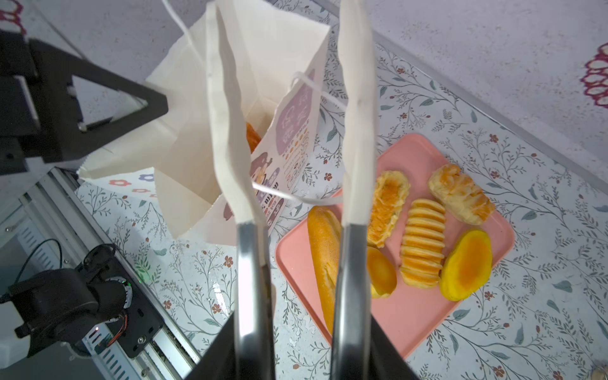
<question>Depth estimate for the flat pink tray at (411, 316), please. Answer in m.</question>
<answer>Around 0.369 m.</answer>
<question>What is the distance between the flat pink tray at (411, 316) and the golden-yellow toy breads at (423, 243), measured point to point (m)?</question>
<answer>That's roughly 0.122 m.</answer>
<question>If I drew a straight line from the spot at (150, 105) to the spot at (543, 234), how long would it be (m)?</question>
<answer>They're about 0.641 m apart.</answer>
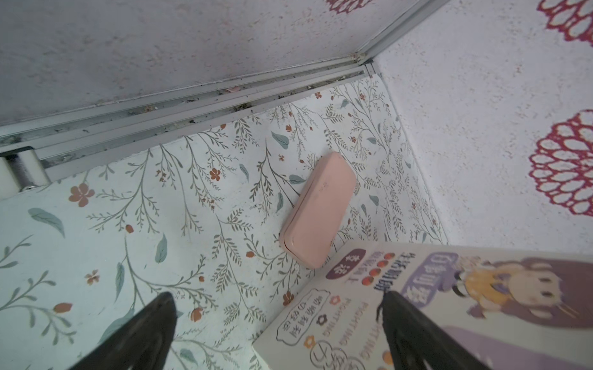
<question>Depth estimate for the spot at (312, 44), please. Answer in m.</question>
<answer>Around 0.383 m.</answer>
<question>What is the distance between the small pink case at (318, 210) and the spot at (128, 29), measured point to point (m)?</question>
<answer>That's roughly 0.267 m.</answer>
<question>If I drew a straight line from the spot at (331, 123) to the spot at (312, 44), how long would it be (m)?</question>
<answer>They're about 0.136 m apart.</answer>
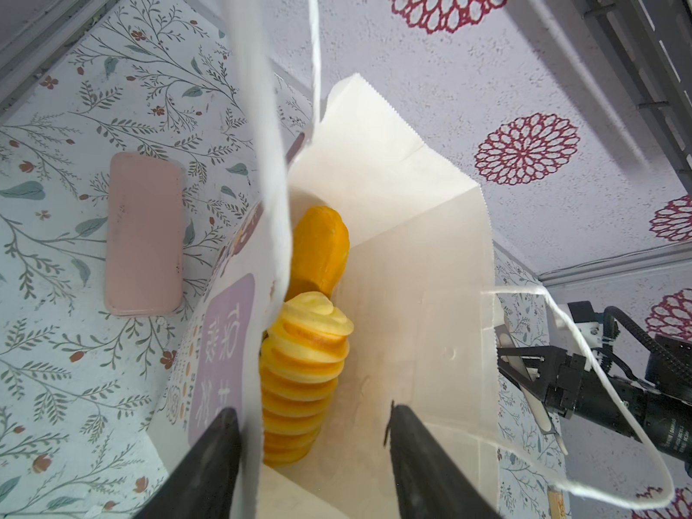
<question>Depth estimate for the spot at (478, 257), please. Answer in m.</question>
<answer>Around 0.197 m.</answer>
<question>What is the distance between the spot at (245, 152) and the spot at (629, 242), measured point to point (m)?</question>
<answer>That's roughly 0.929 m.</answer>
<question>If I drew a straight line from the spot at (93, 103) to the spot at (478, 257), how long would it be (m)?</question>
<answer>They're about 0.432 m apart.</answer>
